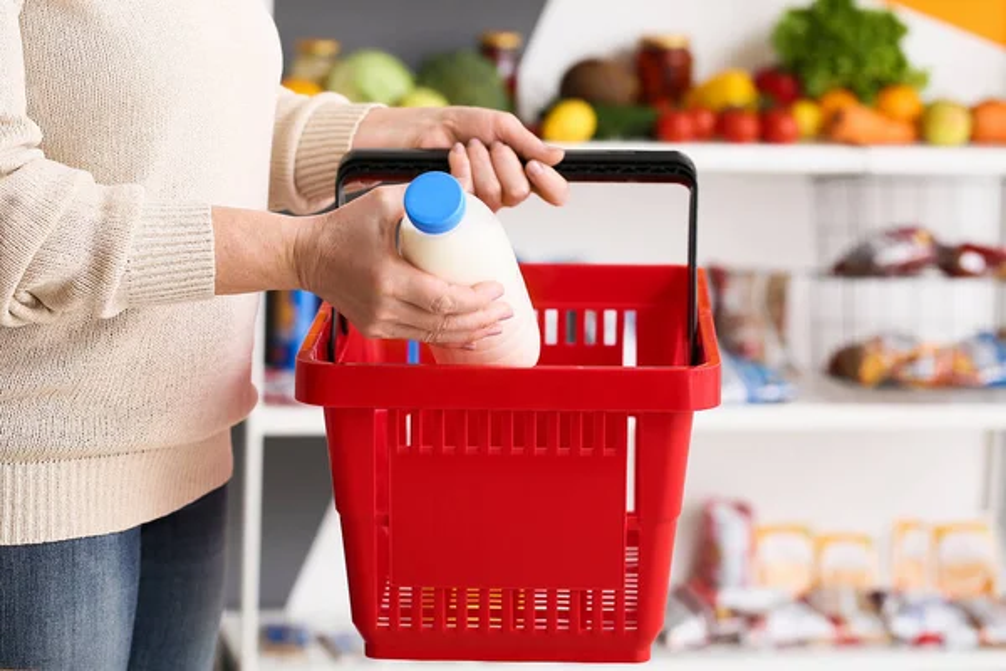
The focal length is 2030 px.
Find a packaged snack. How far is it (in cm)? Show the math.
Pixel: (891, 254)
Edges: (835, 265), (936, 245)
Apparent size = √((936 − 835)² + (265 − 245)²) = 103 px
Actual size ≈ 15.1 cm
Depth = focal length × actual size ÷ apparent size = 2030 × 15.1 ÷ 103 = 297.6 cm
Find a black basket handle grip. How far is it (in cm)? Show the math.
Pixel: (567, 170)
Edges: (339, 170), (694, 213)
Apparent size = √((694 − 339)² + (213 − 170)²) = 358 px
Actual size ≈ 28.1 cm
Depth = focal length × actual size ÷ apparent size = 2030 × 28.1 ÷ 358 = 159.3 cm
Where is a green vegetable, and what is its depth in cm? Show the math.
Pixel: (465, 79)
Edges: (423, 64), (508, 96)
Apparent size = √((508 − 423)² + (96 − 64)²) = 91 px
Actual size ≈ 13.1 cm
Depth = focal length × actual size ÷ apparent size = 2030 × 13.1 ÷ 91 = 292.2 cm
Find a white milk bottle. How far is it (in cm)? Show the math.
Pixel: (468, 260)
Edges: (421, 175), (523, 366)
Apparent size = √((523 − 421)² + (366 − 175)²) = 217 px
Actual size ≈ 15.7 cm
Depth = focal length × actual size ÷ apparent size = 2030 × 15.7 ÷ 217 = 146.9 cm
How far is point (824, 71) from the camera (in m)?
3.017
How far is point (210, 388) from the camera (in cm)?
174.4
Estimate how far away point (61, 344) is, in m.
1.651
